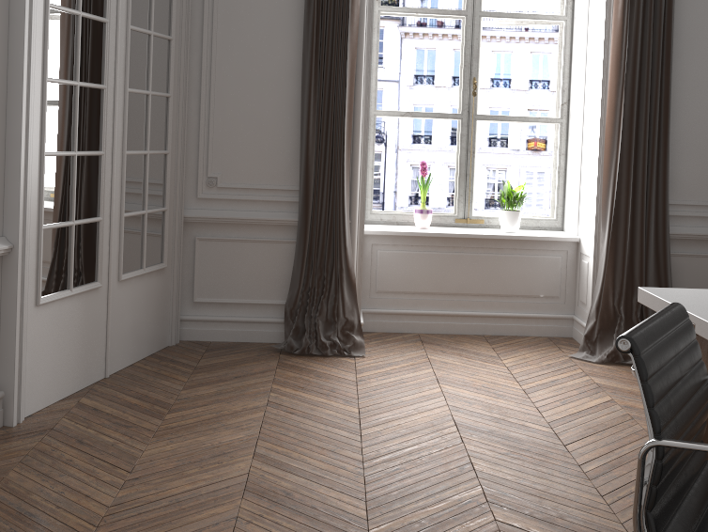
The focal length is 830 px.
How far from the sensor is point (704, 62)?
16.8ft

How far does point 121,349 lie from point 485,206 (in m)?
5.06

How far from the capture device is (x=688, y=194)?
5259 millimetres

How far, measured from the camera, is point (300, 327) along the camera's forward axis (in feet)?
16.8

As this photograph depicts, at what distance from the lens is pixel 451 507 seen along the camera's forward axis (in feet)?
10.1

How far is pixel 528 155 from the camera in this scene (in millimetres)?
8660

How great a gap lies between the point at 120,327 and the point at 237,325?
0.89 m

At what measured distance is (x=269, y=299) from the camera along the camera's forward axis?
530 cm

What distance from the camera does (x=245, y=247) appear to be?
5.24 meters

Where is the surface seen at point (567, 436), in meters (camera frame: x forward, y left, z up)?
(3.82, -0.96, -0.76)

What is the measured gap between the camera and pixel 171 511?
299 centimetres

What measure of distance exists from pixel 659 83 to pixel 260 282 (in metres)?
2.79

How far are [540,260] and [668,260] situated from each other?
0.85 m

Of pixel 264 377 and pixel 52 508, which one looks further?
pixel 264 377

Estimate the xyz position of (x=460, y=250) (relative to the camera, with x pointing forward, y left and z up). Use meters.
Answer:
(5.64, -0.72, 0.11)

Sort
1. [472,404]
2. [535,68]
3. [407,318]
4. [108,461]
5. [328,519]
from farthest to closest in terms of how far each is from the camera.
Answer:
[535,68]
[407,318]
[472,404]
[108,461]
[328,519]

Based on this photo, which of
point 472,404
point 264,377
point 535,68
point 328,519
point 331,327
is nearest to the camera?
point 328,519

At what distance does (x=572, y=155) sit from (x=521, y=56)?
10.3 ft

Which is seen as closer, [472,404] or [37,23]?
[37,23]

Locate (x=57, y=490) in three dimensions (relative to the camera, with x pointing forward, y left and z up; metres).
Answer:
(3.14, 1.06, -0.79)

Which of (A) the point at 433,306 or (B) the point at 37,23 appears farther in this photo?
(A) the point at 433,306

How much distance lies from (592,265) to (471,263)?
799mm

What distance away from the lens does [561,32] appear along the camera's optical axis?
5877mm
